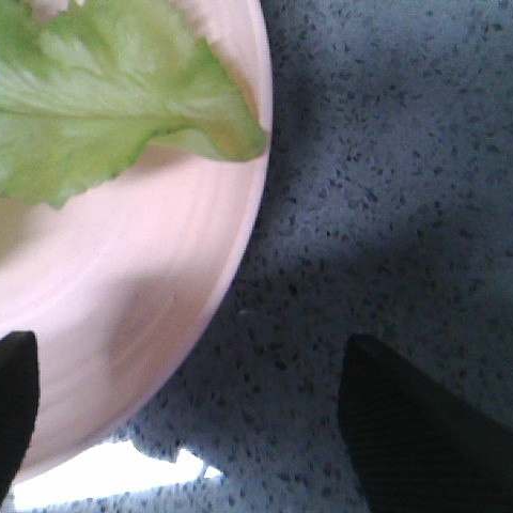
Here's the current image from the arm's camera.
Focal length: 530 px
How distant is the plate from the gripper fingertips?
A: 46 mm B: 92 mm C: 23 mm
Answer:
A: 46 mm
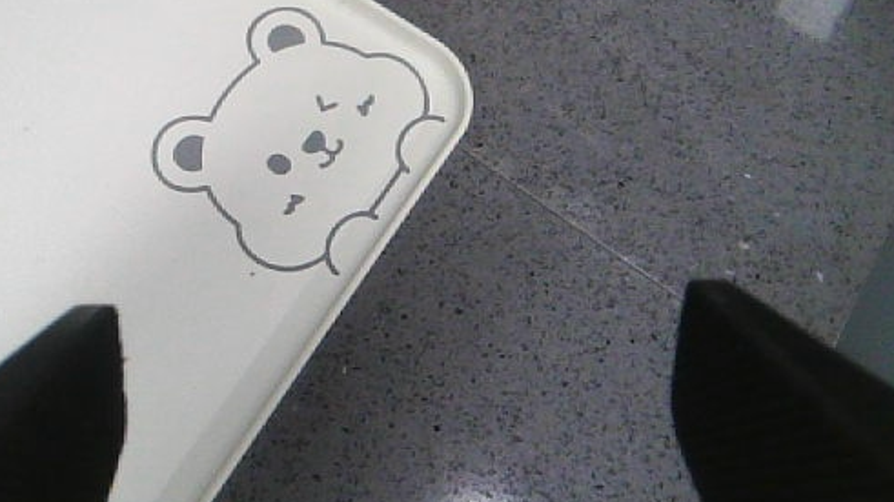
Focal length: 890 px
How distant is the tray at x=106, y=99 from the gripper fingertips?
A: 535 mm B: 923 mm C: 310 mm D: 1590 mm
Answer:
C: 310 mm
